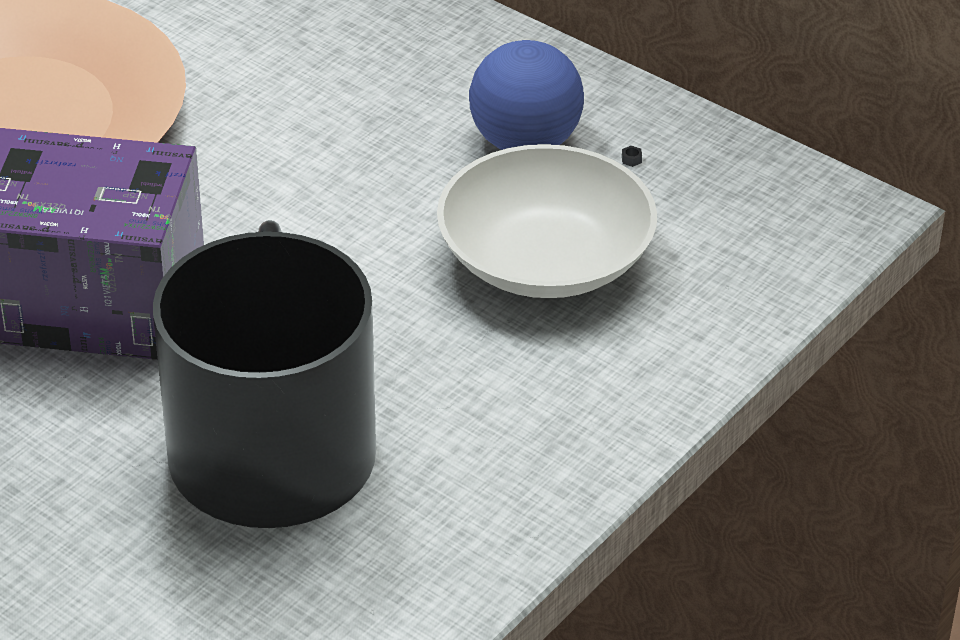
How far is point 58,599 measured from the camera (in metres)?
1.099

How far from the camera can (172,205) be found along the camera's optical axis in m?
1.179

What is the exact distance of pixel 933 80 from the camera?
1.336m

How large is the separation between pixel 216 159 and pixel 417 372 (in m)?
0.184

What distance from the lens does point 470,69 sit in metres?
1.371

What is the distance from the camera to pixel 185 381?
1088 millimetres

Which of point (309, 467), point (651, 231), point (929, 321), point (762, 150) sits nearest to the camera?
point (309, 467)

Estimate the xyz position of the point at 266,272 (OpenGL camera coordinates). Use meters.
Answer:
(-0.092, 0.021, -1.149)

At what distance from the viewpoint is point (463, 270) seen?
125.4 cm

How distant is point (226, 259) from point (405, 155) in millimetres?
201

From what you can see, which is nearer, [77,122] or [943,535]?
[77,122]

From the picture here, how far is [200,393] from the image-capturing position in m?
1.086

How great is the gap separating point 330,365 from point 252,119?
0.289 metres

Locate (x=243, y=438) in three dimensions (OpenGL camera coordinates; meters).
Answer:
(-0.098, -0.049, -1.094)

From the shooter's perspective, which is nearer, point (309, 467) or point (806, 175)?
point (309, 467)

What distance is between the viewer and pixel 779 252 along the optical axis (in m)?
1.266

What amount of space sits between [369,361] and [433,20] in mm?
340
